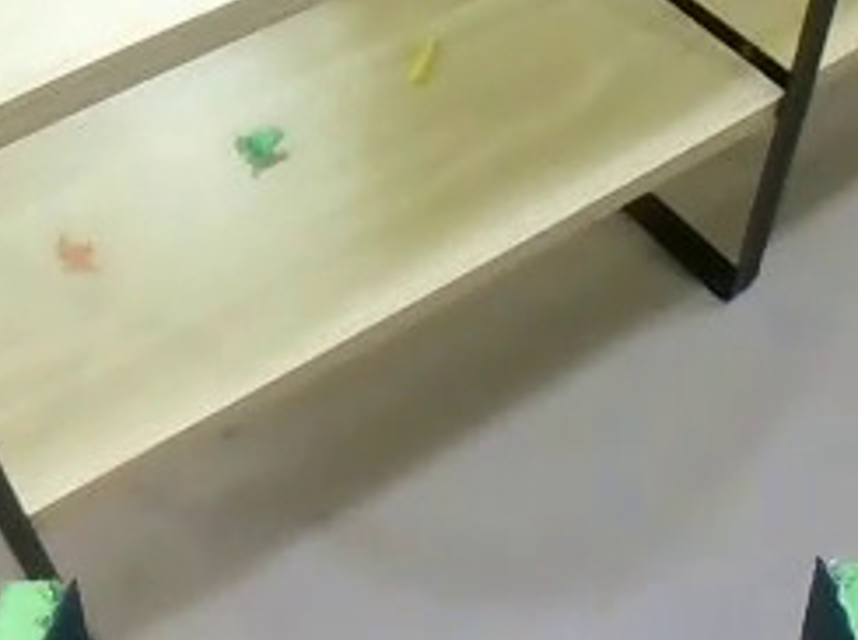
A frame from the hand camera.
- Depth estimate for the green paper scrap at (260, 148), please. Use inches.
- The green paper scrap at (260, 148) sits about 22.2 inches away.
